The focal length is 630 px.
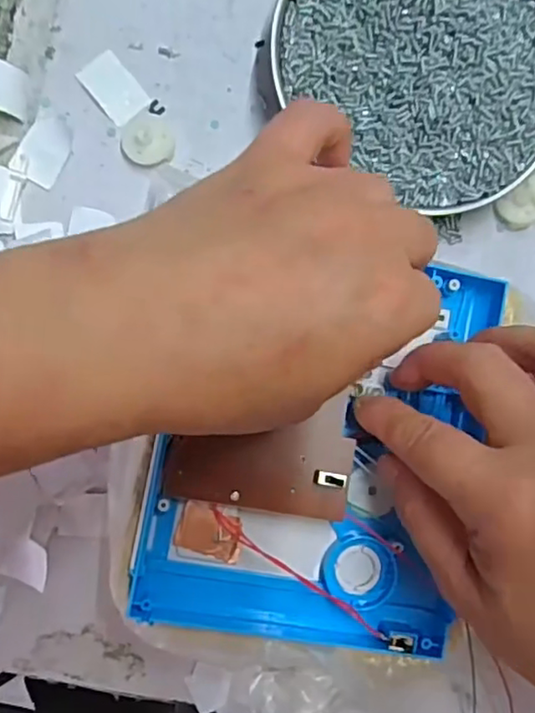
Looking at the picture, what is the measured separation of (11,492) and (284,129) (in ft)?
0.623

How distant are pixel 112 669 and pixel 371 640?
120 millimetres

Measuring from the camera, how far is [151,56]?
0.301 metres

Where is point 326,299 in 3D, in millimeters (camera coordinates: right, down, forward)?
(16, -15, 171)

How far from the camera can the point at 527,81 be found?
28.7 cm

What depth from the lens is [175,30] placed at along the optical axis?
0.302 m

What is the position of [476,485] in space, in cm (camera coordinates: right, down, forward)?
(6.6, 4.1, 19.3)

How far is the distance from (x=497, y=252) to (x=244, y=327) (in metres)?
0.192

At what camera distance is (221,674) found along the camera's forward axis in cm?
28.0

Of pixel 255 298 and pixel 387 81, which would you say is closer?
pixel 255 298

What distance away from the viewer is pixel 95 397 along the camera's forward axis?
0.506 ft

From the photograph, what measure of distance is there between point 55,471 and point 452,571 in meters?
0.172

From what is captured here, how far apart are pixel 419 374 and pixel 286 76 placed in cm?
14.4

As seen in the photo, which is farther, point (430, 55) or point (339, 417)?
point (430, 55)

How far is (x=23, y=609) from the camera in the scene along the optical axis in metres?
0.276

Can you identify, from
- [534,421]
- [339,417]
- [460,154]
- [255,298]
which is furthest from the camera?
[460,154]

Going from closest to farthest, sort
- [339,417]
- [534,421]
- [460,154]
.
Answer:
[534,421], [339,417], [460,154]

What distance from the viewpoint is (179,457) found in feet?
0.822

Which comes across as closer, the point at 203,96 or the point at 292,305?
the point at 292,305

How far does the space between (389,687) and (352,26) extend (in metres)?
0.306

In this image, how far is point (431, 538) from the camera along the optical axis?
218mm

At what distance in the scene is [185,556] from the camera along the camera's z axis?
25.7cm

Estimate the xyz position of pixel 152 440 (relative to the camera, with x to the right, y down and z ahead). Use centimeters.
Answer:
(-4.6, 3.4, 24.9)
